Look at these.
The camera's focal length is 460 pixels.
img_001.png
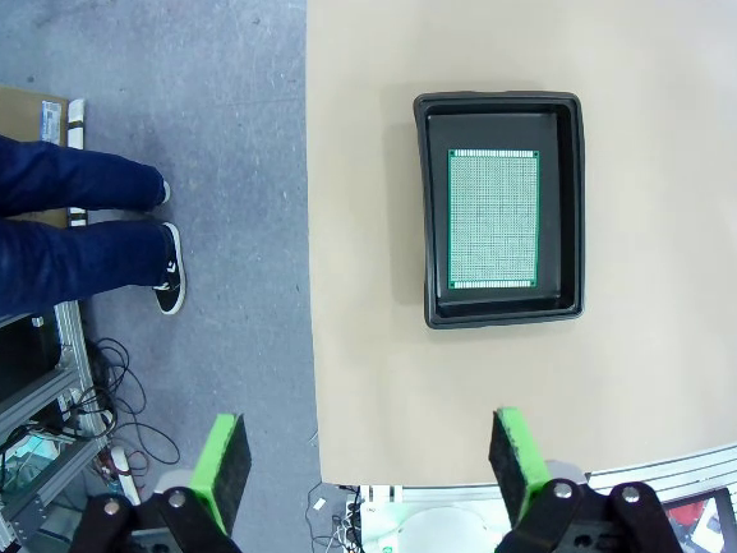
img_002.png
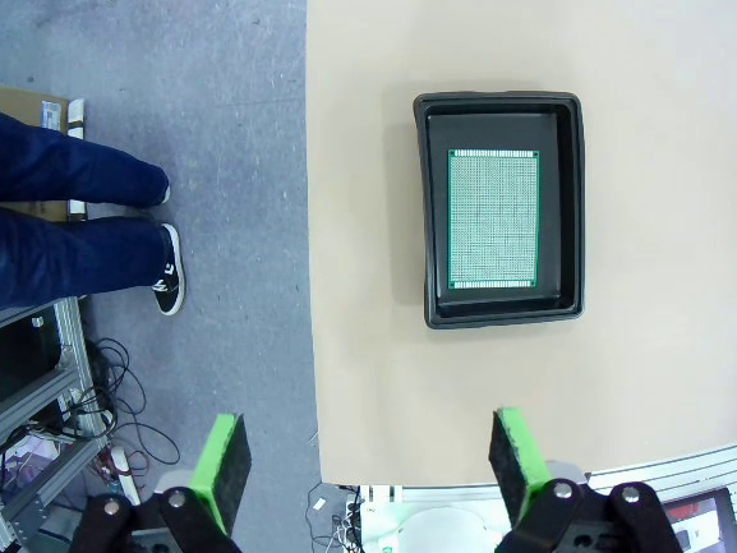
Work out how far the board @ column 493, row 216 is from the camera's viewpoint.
38.3 cm
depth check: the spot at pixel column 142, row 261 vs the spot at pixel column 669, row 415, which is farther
the spot at pixel column 142, row 261
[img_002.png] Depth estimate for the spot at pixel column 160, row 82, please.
121.0 cm
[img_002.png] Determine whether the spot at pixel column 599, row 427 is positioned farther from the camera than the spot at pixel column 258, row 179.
no
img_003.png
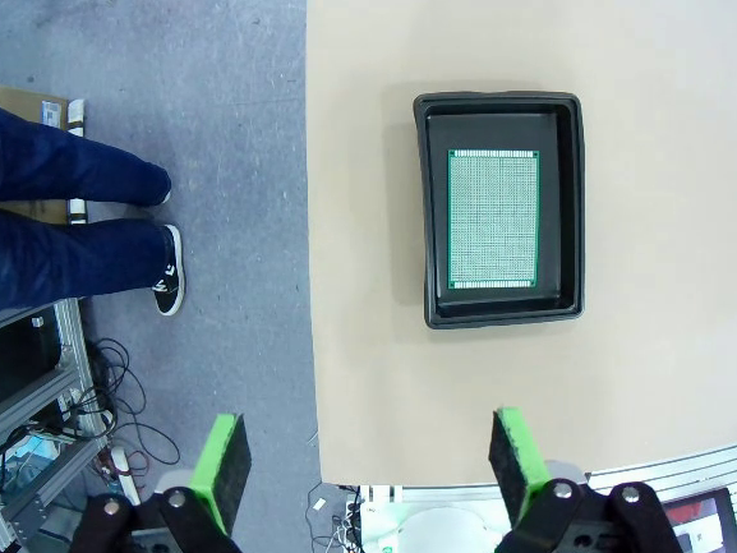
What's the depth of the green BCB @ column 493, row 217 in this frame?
38.3 cm
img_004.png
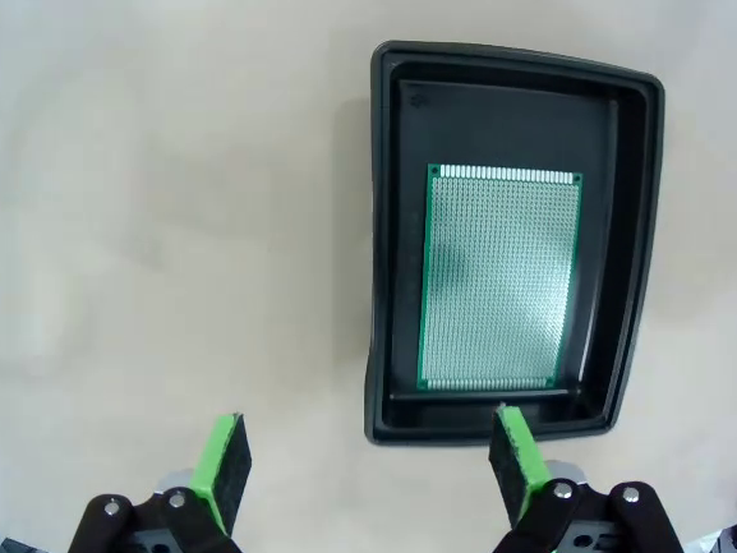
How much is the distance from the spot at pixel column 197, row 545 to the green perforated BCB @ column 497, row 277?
18.9 cm
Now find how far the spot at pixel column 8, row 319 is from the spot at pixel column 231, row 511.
24.7 cm
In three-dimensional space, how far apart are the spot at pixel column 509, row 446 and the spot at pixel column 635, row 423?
20.3 cm
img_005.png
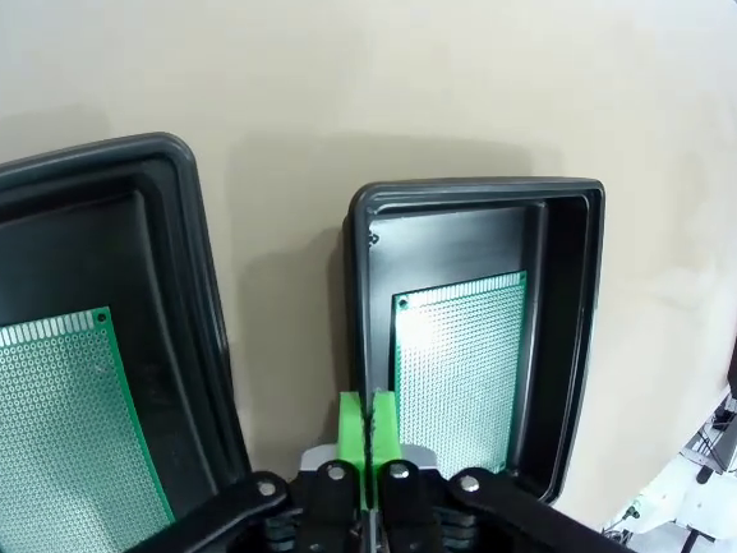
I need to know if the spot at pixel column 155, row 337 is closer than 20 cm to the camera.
yes
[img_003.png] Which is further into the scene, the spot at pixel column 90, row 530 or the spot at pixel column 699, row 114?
the spot at pixel column 699, row 114
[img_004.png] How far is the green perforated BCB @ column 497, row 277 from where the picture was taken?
23.0 cm
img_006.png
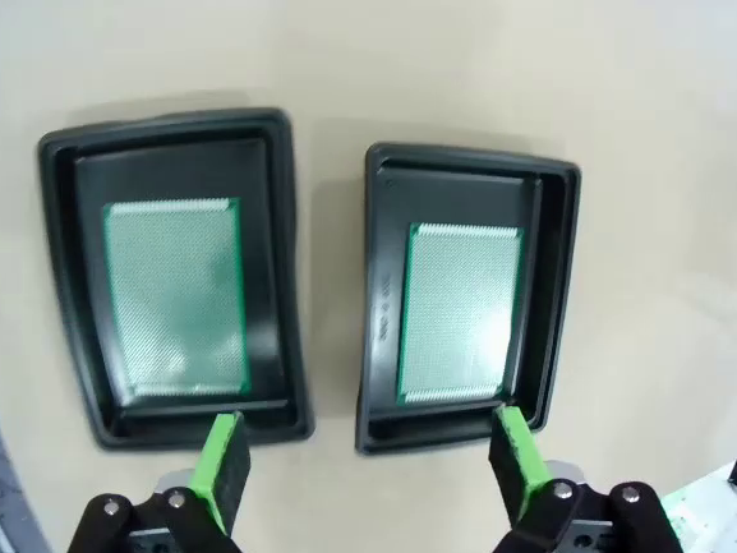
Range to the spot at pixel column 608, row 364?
34.5 cm
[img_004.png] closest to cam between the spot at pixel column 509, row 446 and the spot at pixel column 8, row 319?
the spot at pixel column 509, row 446
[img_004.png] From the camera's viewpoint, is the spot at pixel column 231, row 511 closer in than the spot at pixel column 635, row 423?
yes
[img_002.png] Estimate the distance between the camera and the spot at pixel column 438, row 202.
38.2 cm
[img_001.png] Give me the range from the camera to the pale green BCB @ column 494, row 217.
38.3 cm
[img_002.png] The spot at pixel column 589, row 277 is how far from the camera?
39.3 cm
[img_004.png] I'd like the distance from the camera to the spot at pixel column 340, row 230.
22.5 cm
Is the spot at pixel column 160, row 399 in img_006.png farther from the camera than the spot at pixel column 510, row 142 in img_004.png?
yes
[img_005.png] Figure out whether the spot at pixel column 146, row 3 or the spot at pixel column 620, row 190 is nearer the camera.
the spot at pixel column 146, row 3
